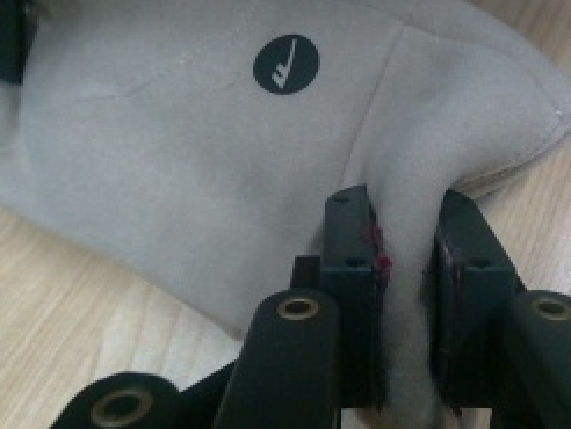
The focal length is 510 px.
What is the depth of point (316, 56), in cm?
14.1
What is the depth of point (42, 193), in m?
0.144
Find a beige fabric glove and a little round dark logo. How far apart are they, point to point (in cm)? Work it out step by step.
Beige fabric glove: pixel (256, 77), depth ≈ 14.3 cm
Little round dark logo: pixel (288, 61), depth ≈ 14.3 cm
Offset in the image plane ≈ 1.0 cm
Depth offset = 14.3 − 14.3 = 0.0 cm
Straight-line distance = √(offset in the image plane² + depth offset²) = √(1.0² + 0.0²) = 1.0 cm
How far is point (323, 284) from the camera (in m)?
0.077
